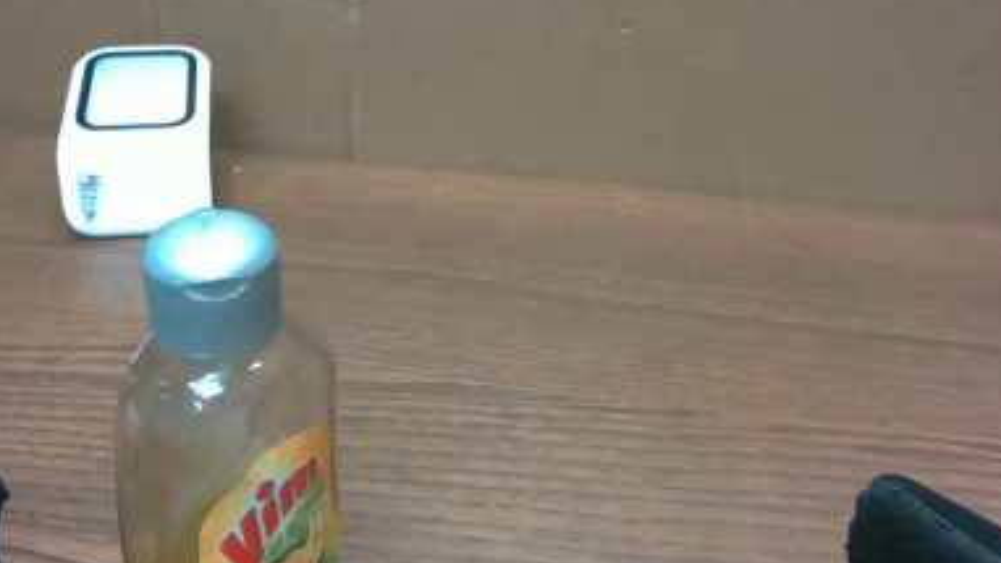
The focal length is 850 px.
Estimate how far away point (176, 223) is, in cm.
19.7
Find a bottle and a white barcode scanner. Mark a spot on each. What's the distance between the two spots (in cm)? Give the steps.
Bottle: pixel (229, 394), depth ≈ 19.7 cm
White barcode scanner: pixel (134, 181), depth ≈ 51.4 cm
Difference in the image plane ≈ 14.9 cm
Depth difference = 51.4 − 19.7 = 31.7 cm
Straight-line distance = √(difference in the image plane² + depth difference²) = √(14.9² + 31.7²) = 35.0 cm
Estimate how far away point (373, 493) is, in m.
0.344
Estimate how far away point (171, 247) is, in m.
0.190
